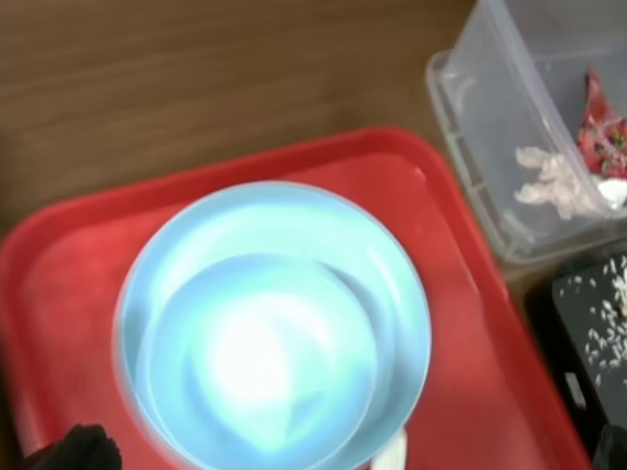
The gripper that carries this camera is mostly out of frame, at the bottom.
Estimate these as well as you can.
Query: How far should you strafe to line up with the red tray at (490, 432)?
Result: right: 8.8 cm
Query: Along the approach axis only, how far from the fingertips to the red tray?
Result: 17.9 cm
Query: Gripper aimed at the round pale blue plate at (281, 218), within 4.2 cm? Answer yes or no.
Result: no
Query: What lateral and vertical jog brings the TCP onto the line toward the red shiny candy wrapper?
Result: right: 20.1 cm / up: 0.4 cm
Query: Relative to where the hand is now, is the blue bowl at (257, 376) left or right?
Result: left
